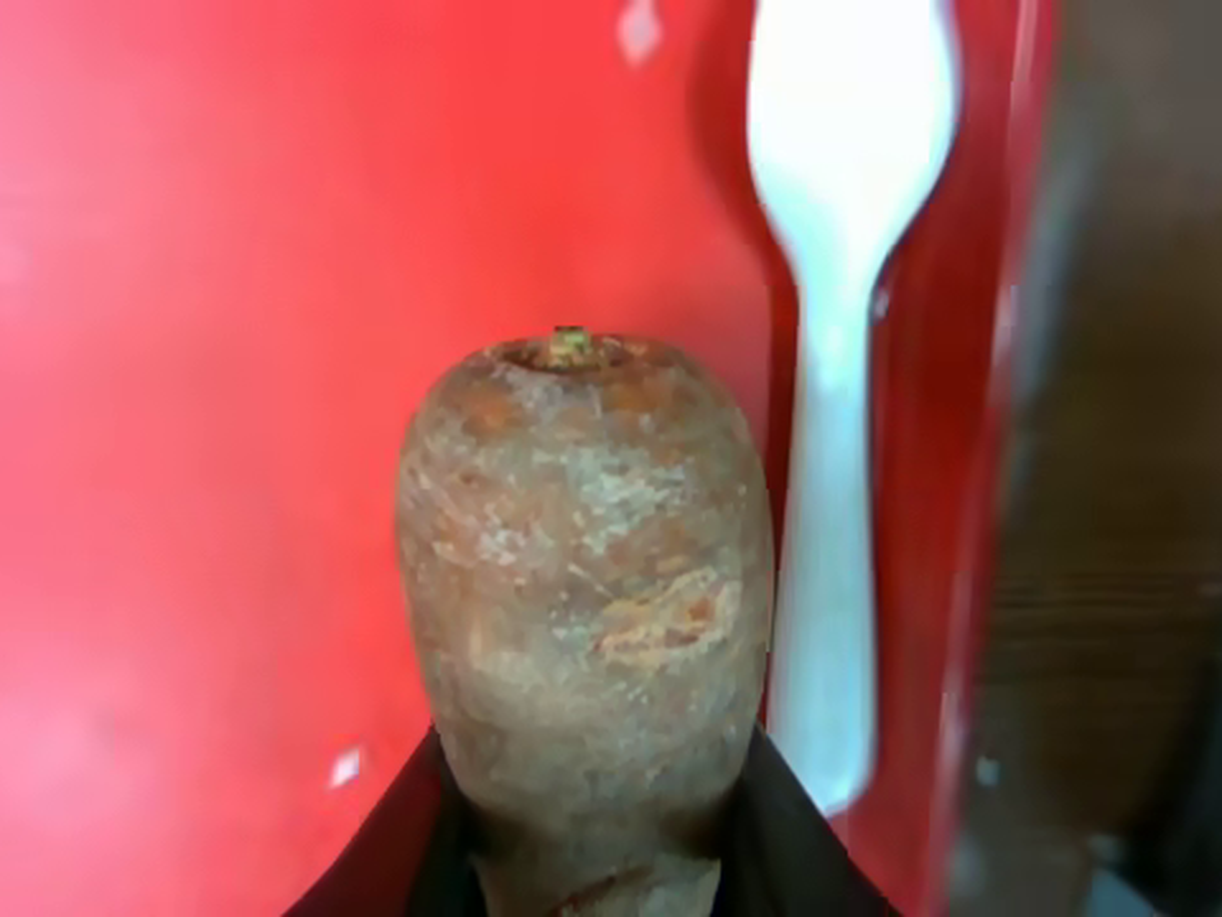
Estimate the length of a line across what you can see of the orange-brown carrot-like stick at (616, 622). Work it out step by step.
True size ≈ 3.1 cm
Edge pixels: (411, 622), (770, 622)
Apparent size = 770 - 411 = 359 px
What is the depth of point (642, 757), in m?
0.07
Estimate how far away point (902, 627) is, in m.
0.15
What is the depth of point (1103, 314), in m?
0.15
